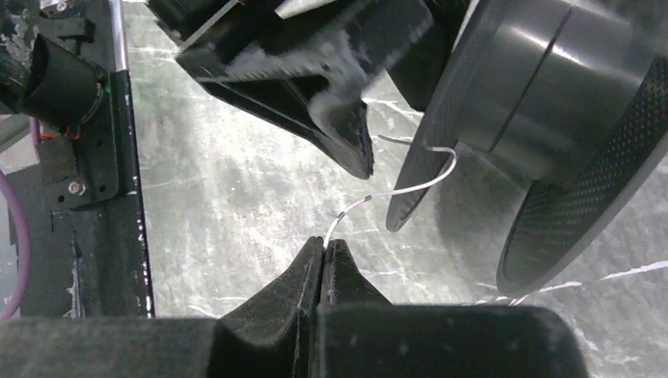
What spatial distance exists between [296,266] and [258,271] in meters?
0.223

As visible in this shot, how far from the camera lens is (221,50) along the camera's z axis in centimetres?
12.4

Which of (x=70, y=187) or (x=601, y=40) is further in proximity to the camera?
(x=70, y=187)

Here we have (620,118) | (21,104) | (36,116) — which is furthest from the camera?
(36,116)

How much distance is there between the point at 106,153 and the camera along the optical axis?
361 millimetres

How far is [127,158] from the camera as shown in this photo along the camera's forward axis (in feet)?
1.200

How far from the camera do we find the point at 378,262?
0.309m

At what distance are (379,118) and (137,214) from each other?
0.712 ft

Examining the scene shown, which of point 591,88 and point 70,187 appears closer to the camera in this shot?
point 591,88

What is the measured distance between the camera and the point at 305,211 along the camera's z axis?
32.7 cm

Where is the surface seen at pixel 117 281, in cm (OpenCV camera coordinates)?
(-17.8, 7.6, 34.6)

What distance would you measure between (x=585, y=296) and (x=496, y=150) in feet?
0.472

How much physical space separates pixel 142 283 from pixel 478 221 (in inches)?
10.62

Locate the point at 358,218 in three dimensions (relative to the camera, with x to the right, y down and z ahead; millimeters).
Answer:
(19, 22, 318)

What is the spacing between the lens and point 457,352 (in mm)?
31

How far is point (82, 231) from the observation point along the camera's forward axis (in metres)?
0.359

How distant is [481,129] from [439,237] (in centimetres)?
11.9

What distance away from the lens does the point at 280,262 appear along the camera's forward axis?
324mm

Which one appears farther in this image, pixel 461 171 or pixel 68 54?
pixel 68 54

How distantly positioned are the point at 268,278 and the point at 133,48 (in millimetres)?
247

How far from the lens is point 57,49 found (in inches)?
12.92

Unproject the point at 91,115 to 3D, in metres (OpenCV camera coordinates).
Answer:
(-0.207, -0.063, 0.361)

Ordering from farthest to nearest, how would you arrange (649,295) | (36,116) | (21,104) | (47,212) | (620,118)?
(47,212)
(36,116)
(21,104)
(649,295)
(620,118)
